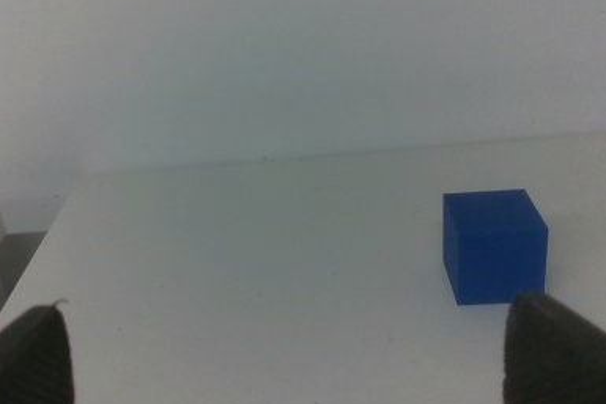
<question>Gripper needs to go left or right to reach the blue cube at pixel (493, 222)?
Options: right | left</question>
<answer>right</answer>
<question>how far do the fingers have to go forward to get to the blue cube at pixel (493, 222)
Options: 26.6 centimeters | 44.5 centimeters | 15.9 centimeters | 9.5 centimeters</question>
<answer>26.6 centimeters</answer>
